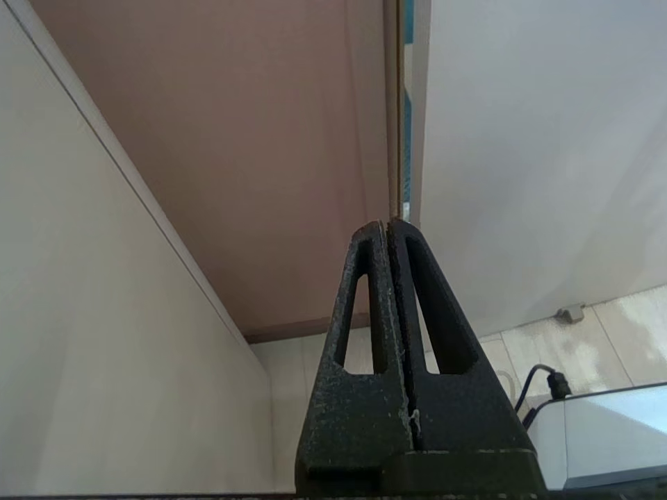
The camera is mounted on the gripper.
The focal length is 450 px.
The distance between the camera and the floor tiles at (663, 312) comes out to 0.848 m.
When pixel (278, 173) and pixel (249, 366) are compared by camera distance, the farther is pixel (249, 366).
The estimated depth of pixel (278, 240) from the camera is 0.732 m.
In camera coordinates, pixel (506, 205) has a depth of 0.597 m.
The z-distance from the camera to pixel (66, 364) is 0.312 m.
The distance between the lens and pixel (504, 112) is 0.472 m.
The depth of pixel (27, 62) is 0.339 m.
